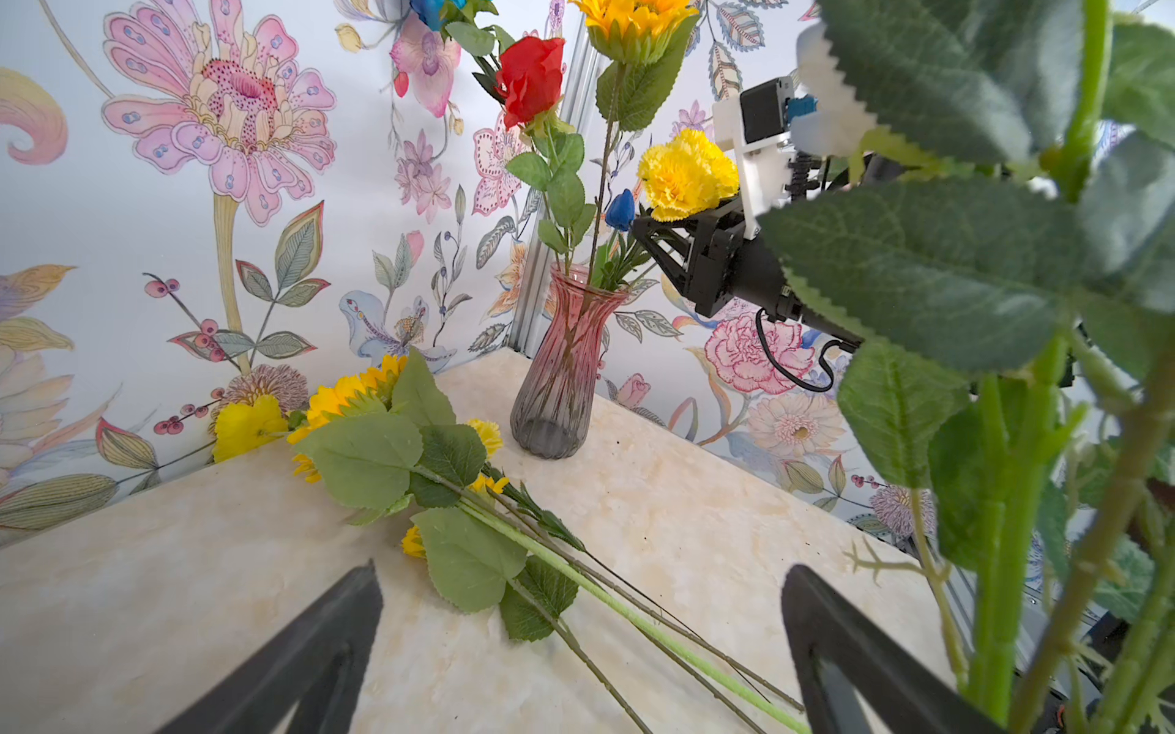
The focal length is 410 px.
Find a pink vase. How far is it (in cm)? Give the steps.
Position in the image: (552, 404)
Endpoints: (538, 456), (588, 286)
Span in the image = sqrt((588 - 538)^2 + (456 - 286)^2) = 177 px
Actual span: about 20.9 cm
Depth = focal length * actual span / span in the image = 410 * 20.9 / 177 = 48.4 cm
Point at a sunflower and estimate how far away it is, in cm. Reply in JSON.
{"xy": [630, 26], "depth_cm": 27.2}
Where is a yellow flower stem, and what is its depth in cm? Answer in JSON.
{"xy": [483, 515], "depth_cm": 33.7}
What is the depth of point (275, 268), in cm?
37.8
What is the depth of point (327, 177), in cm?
39.0
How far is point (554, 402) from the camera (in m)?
0.50
